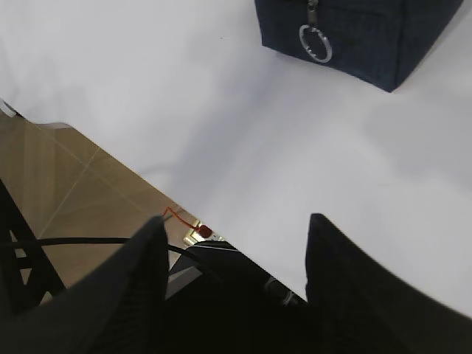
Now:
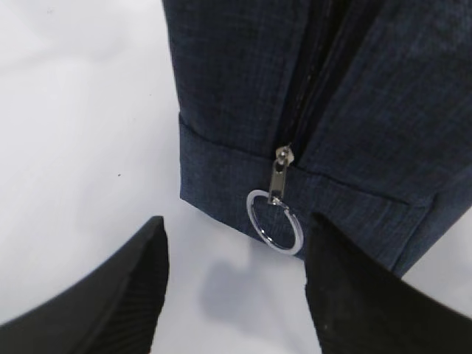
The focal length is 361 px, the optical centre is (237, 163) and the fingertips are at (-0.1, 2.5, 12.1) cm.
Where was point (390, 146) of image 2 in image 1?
out of view
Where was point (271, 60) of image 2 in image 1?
out of view
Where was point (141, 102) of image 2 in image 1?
out of view
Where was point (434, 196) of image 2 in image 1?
[400, 9]
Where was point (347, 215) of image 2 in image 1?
[355, 30]
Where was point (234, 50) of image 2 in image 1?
out of view
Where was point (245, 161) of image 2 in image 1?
[293, 8]
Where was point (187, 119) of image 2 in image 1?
out of view
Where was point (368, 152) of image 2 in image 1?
out of view
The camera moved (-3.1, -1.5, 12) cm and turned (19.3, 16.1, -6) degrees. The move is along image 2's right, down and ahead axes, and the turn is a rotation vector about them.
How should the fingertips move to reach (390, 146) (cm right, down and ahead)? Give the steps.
Same point in image 1: out of view, so can't triangulate
Depth by eye: about 10.2 cm
Right of the camera = (x - centre x) * depth / focal length = (390 - 237) * 10.2 / 361 = 4.3 cm
Down from the camera = (y - centre y) * depth / focal length = (146 - 163) * 10.2 / 361 = -0.5 cm
Offset = (right, down, depth) - fingertips = (4.3, -0.5, 10.2) - (-0.1, 2.5, 12.1) = (4.4, -3.0, -1.9) cm
Between the fingers? no
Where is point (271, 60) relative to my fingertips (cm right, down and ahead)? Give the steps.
Same point in image 1: out of view, so can't triangulate
Depth by eye: about 10.1 cm
Right of the camera = (x - centre x) * depth / focal length = (271 - 237) * 10.1 / 361 = 1.0 cm
Down from the camera = (y - centre y) * depth / focal length = (60 - 163) * 10.1 / 361 = -2.9 cm
Offset = (right, down, depth) - fingertips = (1.0, -2.9, 10.1) - (-0.1, 2.5, 12.1) = (1.1, -5.4, -2.0) cm
Between the fingers? no
